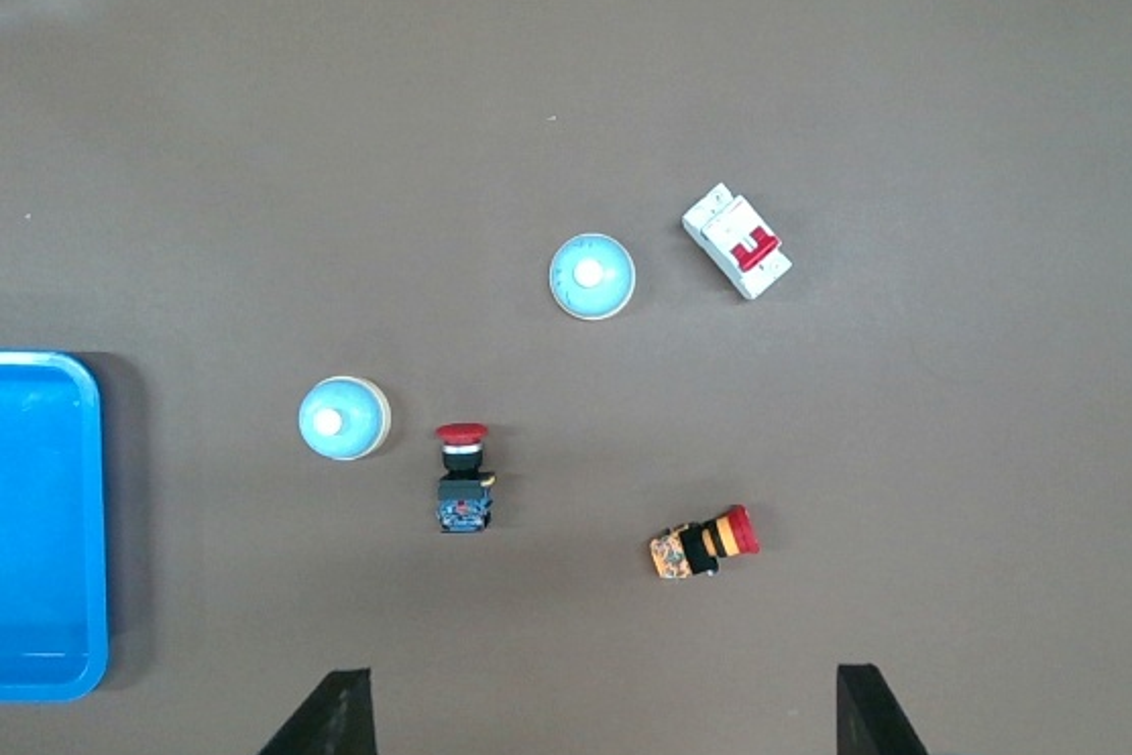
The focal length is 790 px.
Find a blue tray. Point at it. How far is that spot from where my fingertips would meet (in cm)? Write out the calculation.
Where the fingertips would meet: at (604, 680), depth ≈ 16.4 cm
Blue tray: at (51, 456), depth ≈ 60.1 cm
Forward = object depth − fingertip depth = 60.1 − 16.4 = 43.7 cm
Right of the fingertips ≈ -45.5 cm
Down from the fingertips ≈ -1.1 cm
Distance = √(forward² + right² + down²) = √(43.7² + (-45.5)² + (-1.1)²) = 63.1 cm
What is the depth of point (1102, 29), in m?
0.586
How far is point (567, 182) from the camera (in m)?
0.593
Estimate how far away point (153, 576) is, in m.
0.611
